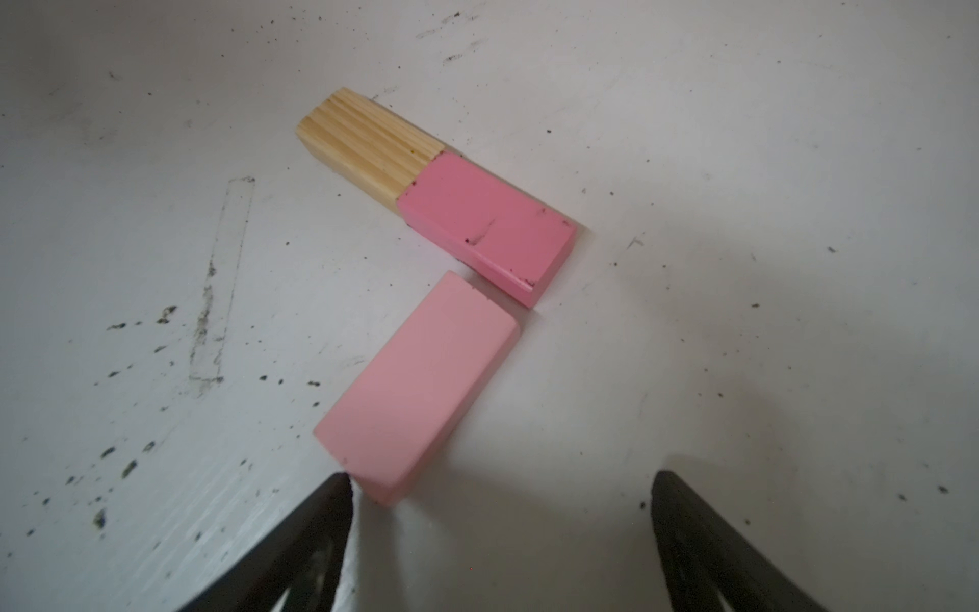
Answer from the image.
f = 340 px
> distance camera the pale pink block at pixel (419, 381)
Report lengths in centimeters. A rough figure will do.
The depth is 10 cm.
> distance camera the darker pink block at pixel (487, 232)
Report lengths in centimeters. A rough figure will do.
The depth is 12 cm.
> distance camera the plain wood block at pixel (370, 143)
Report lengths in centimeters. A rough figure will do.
The depth is 14 cm.
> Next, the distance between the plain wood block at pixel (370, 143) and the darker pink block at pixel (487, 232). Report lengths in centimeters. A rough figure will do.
Around 6 cm, point to point.
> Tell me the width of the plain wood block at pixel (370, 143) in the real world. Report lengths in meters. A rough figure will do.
It measures about 0.03 m.
